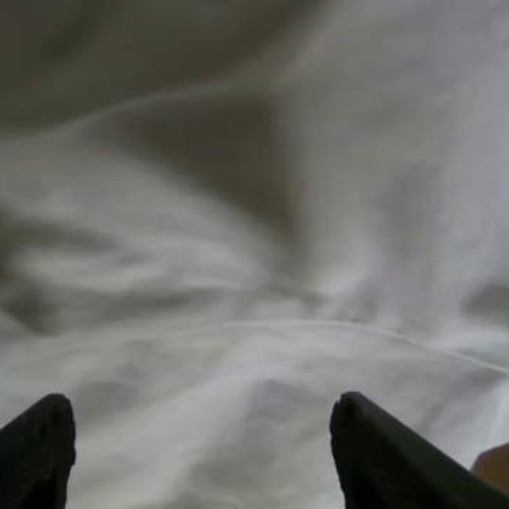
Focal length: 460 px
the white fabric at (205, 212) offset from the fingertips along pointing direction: 0.7 in.
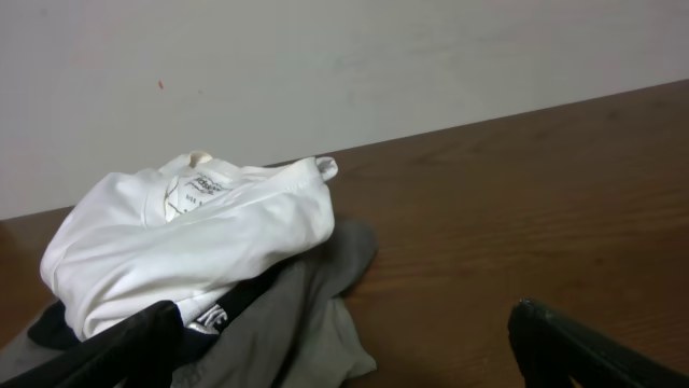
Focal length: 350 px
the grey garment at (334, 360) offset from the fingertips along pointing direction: 3.8 in.
